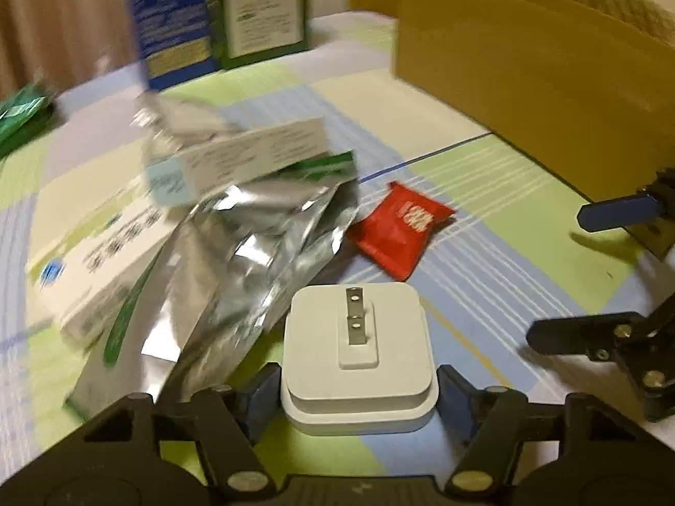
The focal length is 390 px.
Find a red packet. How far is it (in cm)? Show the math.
Pixel: (394, 234)
Edge pixels: (374, 209), (425, 245)
Span in the image = sqrt((425 - 374)^2 + (245 - 209)^2) = 62 px
True span: about 3.5 cm
Depth = focal length * true span / span in the image = 390 * 3.5 / 62 = 22.0 cm
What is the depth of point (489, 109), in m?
0.31
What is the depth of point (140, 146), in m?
0.29
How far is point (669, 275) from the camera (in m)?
0.22
